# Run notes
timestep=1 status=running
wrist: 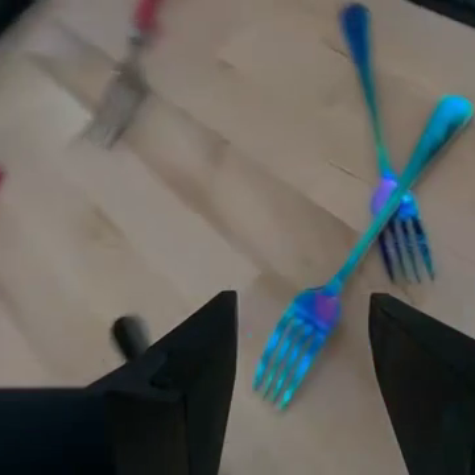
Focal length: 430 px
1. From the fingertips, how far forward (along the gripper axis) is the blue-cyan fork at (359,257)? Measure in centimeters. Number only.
12
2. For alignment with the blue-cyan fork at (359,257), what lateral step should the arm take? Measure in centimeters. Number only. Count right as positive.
4
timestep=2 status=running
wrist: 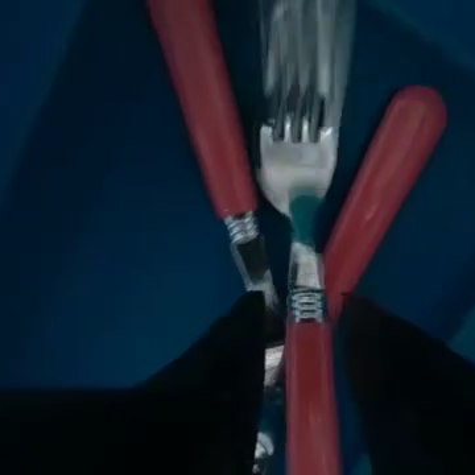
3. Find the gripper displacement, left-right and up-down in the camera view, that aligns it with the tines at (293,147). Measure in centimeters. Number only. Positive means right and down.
[-1, -4]
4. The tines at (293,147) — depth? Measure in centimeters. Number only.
13
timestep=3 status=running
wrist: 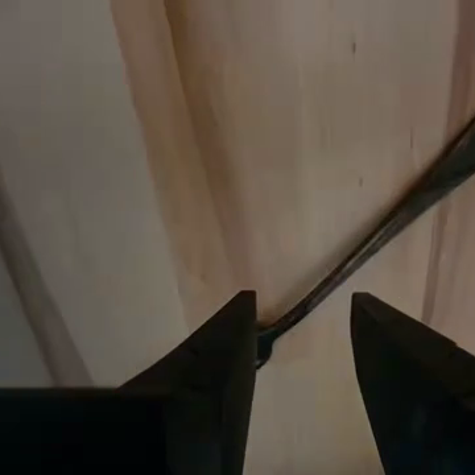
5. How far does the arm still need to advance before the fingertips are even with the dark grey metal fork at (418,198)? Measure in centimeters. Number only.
4
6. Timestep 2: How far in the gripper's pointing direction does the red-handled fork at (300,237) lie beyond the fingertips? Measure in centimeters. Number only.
3
